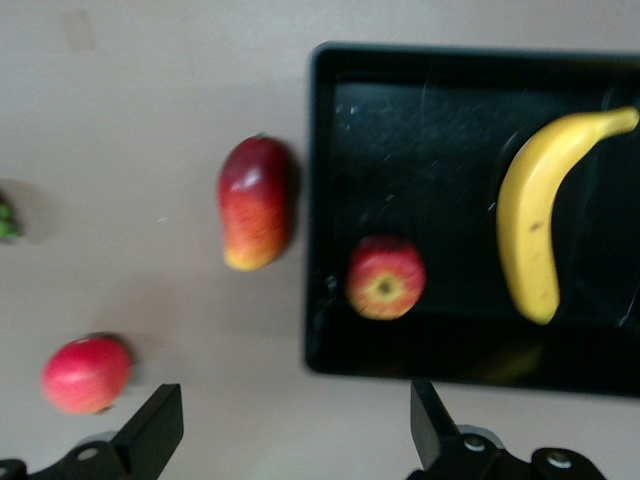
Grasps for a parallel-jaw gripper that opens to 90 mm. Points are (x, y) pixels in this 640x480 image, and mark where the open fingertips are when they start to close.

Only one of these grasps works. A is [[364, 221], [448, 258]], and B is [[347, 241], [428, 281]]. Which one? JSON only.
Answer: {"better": "B", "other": "slips"}

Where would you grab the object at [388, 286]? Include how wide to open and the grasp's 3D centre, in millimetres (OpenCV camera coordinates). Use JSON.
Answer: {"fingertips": [[336, 269], [430, 273]], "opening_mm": 84, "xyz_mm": [53, 24, 347]}

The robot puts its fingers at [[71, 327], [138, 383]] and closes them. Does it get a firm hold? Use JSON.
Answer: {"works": false, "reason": "slips"}

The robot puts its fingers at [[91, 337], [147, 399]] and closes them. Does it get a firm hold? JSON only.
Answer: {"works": false, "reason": "slips"}

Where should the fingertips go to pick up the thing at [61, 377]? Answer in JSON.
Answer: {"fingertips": [[54, 347], [122, 398]]}

